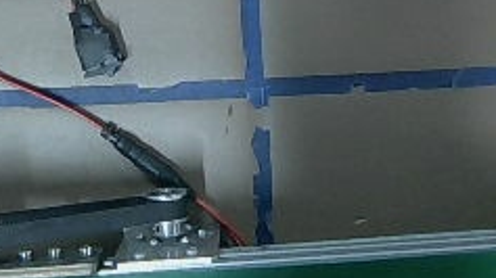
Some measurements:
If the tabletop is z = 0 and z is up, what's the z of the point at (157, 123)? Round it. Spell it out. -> Zero centimetres
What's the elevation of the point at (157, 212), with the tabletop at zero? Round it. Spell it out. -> Four centimetres
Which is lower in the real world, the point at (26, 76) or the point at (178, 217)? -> The point at (26, 76)
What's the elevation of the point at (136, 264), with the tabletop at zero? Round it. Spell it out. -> Seven centimetres
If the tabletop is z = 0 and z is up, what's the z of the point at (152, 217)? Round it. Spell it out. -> Five centimetres
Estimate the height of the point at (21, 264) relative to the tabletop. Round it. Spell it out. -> Seven centimetres
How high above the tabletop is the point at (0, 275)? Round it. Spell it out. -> Seven centimetres
